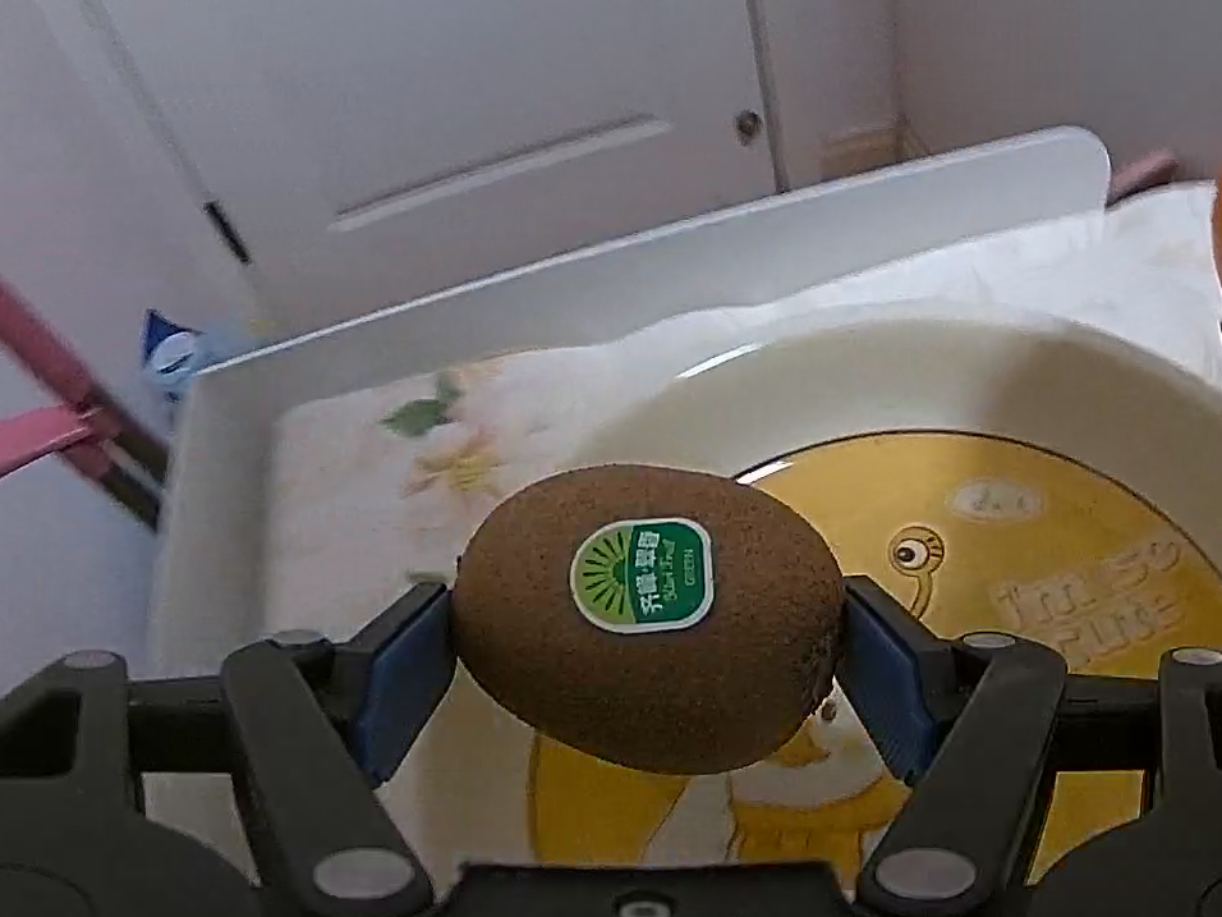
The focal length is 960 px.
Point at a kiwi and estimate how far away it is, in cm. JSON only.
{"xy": [653, 615], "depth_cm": 12.8}
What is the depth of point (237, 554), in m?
0.231
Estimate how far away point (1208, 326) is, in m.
0.234
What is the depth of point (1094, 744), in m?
0.089
